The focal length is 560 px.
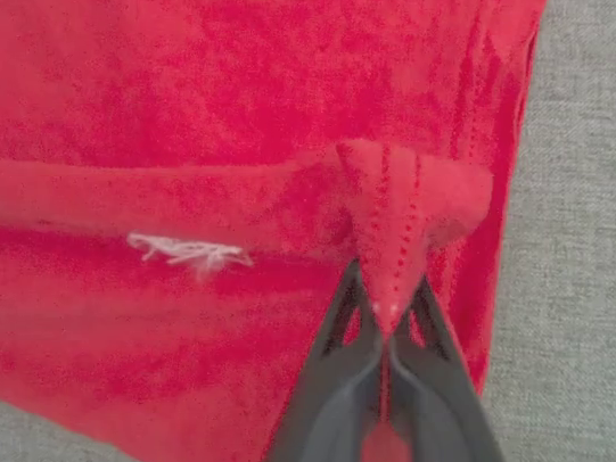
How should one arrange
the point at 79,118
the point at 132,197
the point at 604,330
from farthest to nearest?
1. the point at 79,118
2. the point at 132,197
3. the point at 604,330

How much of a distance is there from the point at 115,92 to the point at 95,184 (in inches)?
1.36

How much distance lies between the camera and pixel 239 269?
6.02 inches

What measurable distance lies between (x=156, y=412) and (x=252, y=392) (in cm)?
2.9

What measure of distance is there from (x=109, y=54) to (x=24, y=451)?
0.123 meters

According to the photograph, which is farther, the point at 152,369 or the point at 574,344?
the point at 152,369

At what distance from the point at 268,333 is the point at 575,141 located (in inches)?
3.79

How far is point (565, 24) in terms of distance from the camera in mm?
148

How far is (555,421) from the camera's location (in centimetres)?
13.5

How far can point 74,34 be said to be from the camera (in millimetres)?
185

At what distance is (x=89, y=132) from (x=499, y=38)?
124mm

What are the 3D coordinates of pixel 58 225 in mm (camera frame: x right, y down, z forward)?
(-71, -2, 167)

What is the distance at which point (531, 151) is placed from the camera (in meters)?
0.144

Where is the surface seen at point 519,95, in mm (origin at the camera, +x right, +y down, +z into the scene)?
(56, -36, 142)

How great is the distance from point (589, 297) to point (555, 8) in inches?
3.17

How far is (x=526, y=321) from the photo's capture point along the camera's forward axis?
0.139 metres

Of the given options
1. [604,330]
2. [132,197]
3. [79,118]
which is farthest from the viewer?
[79,118]

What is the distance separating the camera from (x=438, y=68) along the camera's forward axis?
151mm

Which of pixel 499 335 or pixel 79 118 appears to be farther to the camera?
pixel 79 118

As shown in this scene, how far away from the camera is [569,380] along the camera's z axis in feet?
0.442

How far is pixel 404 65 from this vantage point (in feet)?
0.506

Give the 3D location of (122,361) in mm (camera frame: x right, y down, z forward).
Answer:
(-51, 36, 163)

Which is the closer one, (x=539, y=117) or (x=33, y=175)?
(x=539, y=117)
